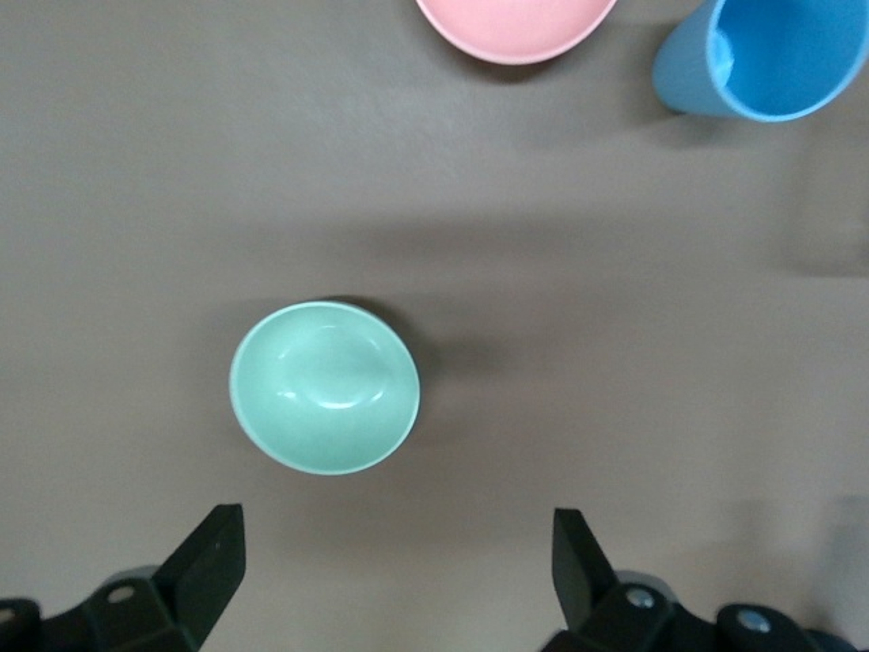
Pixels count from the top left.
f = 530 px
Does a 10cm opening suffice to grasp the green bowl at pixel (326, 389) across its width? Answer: no
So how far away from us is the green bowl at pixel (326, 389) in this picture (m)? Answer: 0.429m
